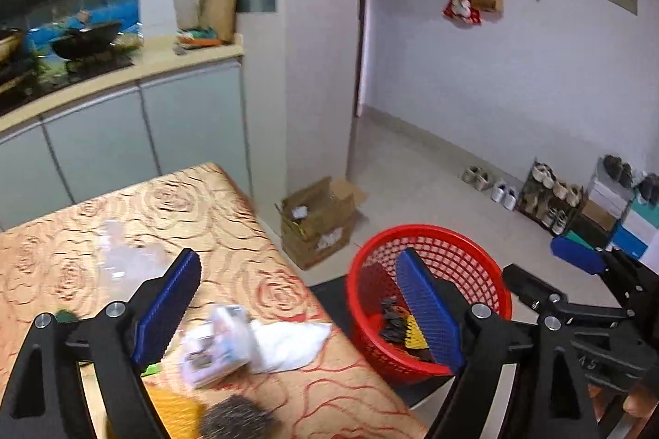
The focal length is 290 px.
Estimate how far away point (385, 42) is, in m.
1.958
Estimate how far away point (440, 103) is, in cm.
179.6
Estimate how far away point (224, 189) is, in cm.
40.9
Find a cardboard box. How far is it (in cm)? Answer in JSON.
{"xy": [331, 201], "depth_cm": 110.4}
